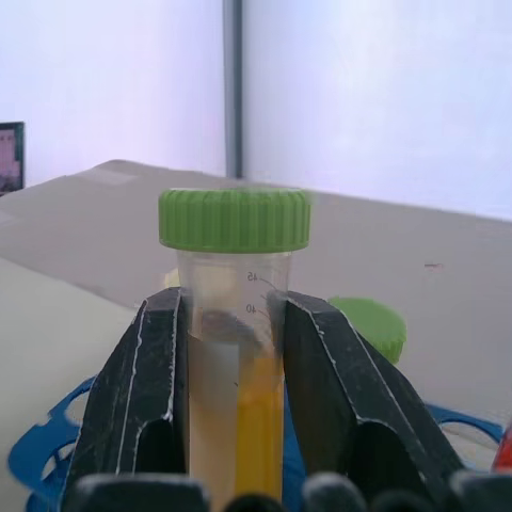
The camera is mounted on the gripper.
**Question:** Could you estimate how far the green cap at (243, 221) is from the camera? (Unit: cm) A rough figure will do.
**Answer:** 8 centimeters

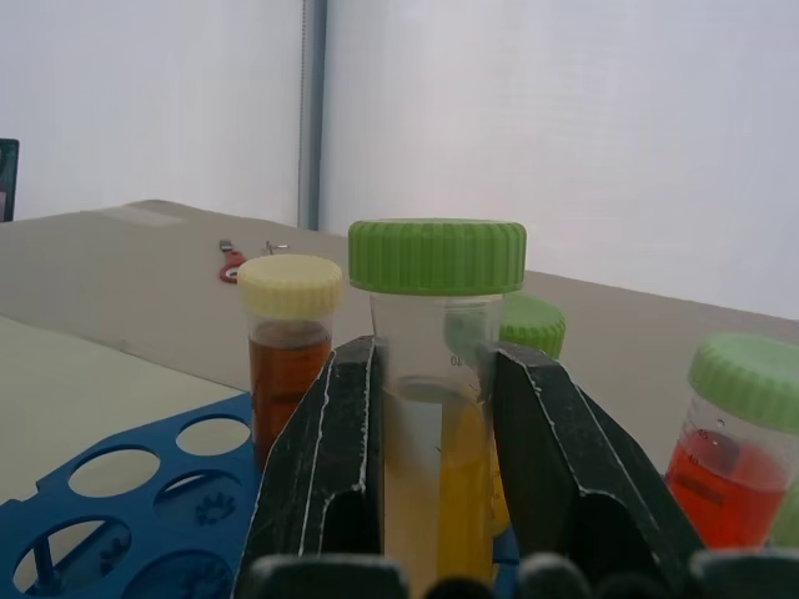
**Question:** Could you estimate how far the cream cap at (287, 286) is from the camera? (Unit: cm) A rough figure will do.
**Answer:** 15 centimeters

